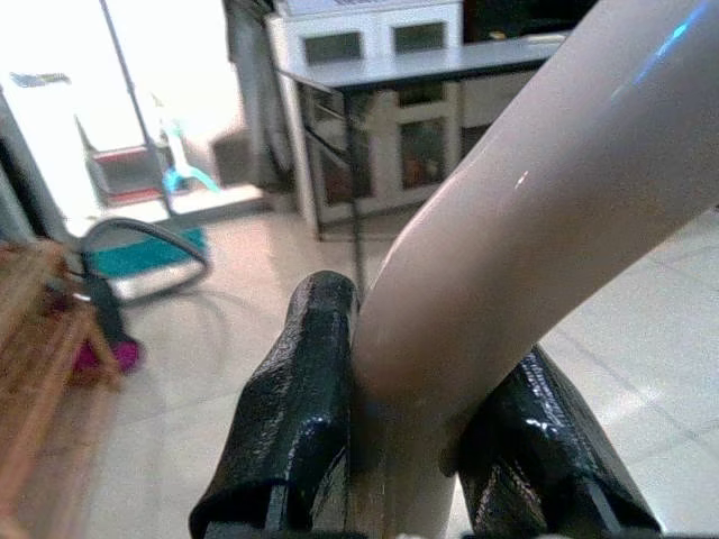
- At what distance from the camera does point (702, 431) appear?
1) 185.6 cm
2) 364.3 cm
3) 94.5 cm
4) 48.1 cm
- 3
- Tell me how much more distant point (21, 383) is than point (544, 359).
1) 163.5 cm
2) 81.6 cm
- 2
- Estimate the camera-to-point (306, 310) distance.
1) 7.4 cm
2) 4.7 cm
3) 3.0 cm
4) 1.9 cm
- 1
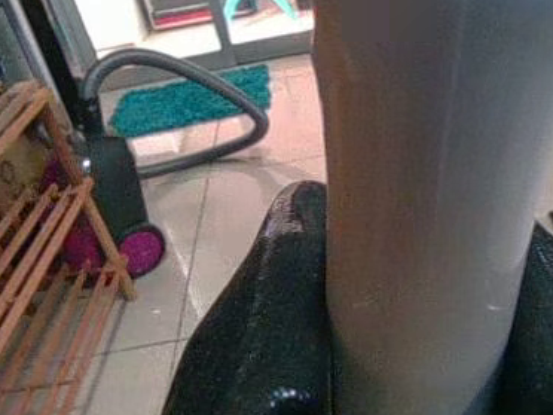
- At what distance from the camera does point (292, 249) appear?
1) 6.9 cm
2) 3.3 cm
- 1
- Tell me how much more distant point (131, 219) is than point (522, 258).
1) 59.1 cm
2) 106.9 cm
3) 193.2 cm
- 2
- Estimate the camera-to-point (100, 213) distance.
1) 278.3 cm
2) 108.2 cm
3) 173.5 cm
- 2
